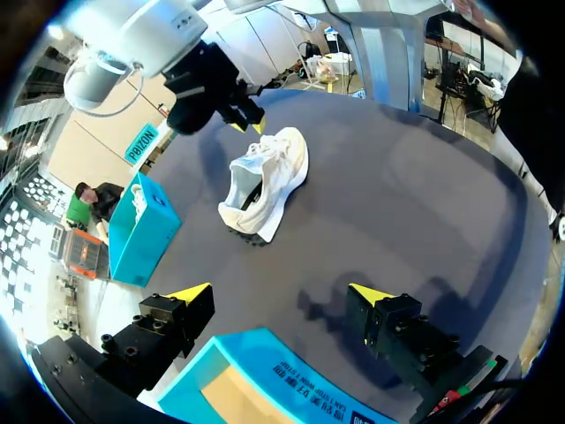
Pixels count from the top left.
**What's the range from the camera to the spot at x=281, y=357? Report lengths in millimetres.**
239

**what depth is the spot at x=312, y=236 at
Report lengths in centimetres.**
35.5

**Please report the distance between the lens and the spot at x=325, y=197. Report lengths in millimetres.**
376

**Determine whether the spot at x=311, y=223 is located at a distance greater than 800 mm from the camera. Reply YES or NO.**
NO

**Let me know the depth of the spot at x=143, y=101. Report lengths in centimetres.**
138.3

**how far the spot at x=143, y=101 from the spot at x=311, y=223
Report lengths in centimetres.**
233.8

